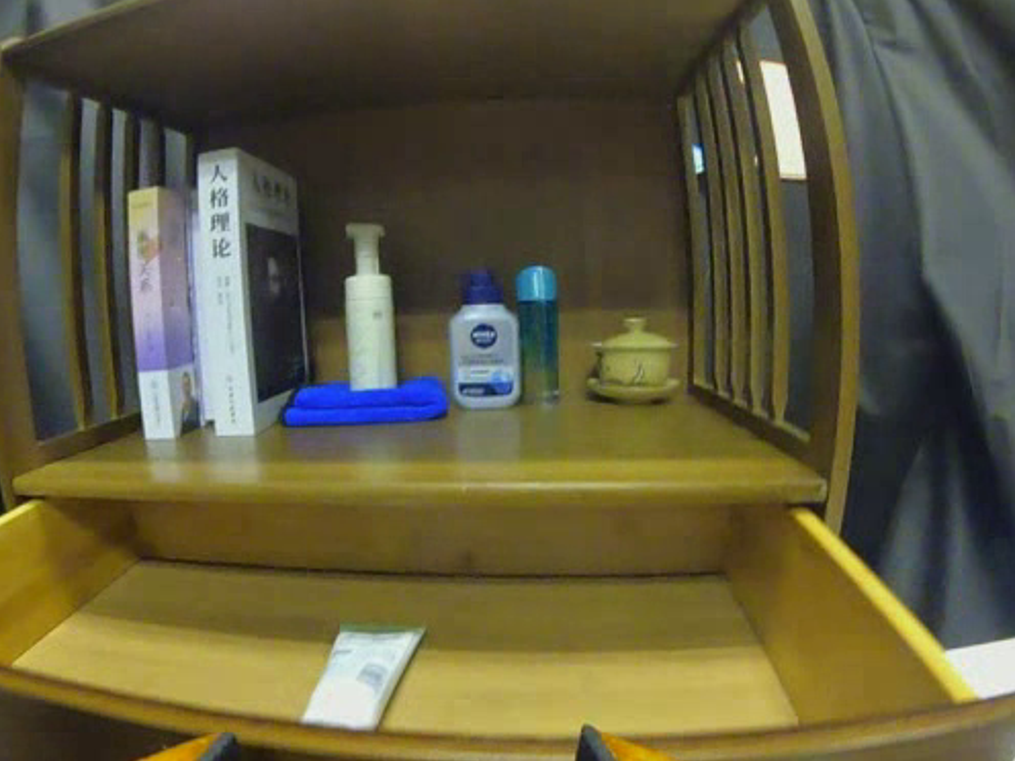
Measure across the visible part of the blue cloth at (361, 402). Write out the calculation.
Actual size ≈ 13.3 cm
Edges: (284, 407), (446, 397)
Apparent size = sqrt((446 - 284)^2 + (407 - 397)^2) = 162 px
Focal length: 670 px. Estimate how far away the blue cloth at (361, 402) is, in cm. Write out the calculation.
Distance from the camera = focal length * actual size / apparent size = 670 * 13.3 / 162 = 55.0 cm
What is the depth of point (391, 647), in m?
0.384
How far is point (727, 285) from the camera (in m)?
0.492
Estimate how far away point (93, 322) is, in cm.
51.7
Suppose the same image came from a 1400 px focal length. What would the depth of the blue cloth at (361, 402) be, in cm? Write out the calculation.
Distance from the camera = focal length * actual size / apparent size = 1400 * 13.3 / 162 = 114.9 cm
